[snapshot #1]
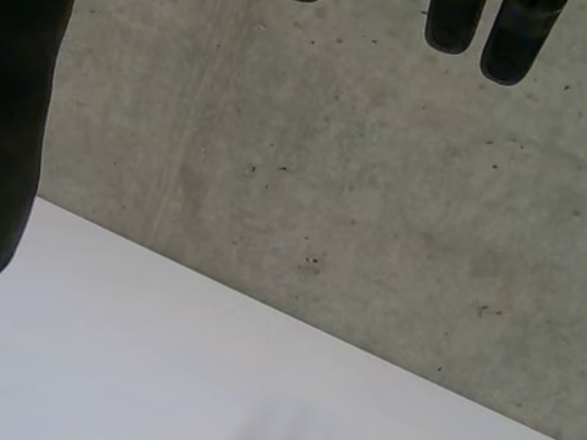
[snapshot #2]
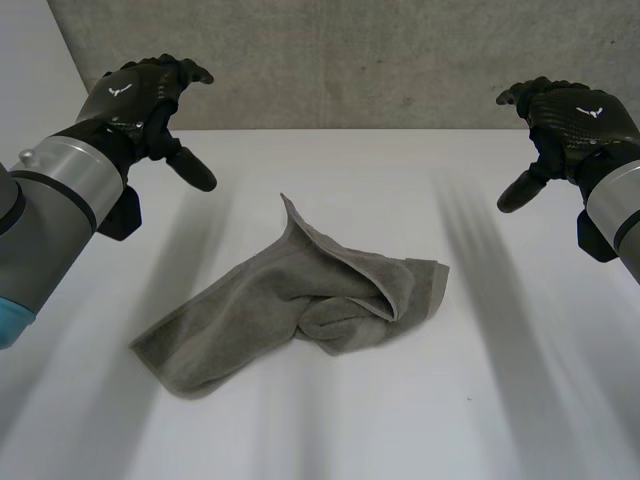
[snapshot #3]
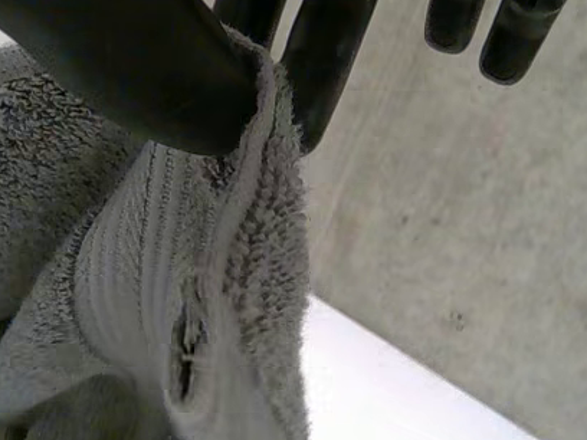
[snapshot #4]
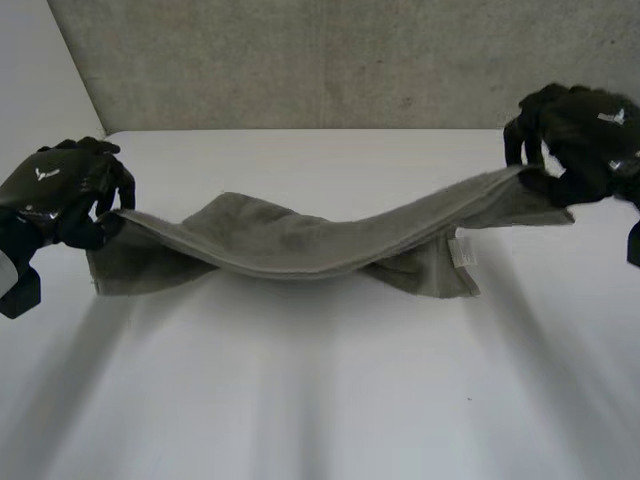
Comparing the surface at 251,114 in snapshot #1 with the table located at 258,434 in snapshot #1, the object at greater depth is the surface at 251,114 in snapshot #1.
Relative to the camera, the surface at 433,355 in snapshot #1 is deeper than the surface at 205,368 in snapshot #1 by 15 cm.
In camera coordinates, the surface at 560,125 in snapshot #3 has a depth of 63 cm.
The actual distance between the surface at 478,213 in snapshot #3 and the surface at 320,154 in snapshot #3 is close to 22 cm.
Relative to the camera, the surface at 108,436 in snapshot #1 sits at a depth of 41 cm.
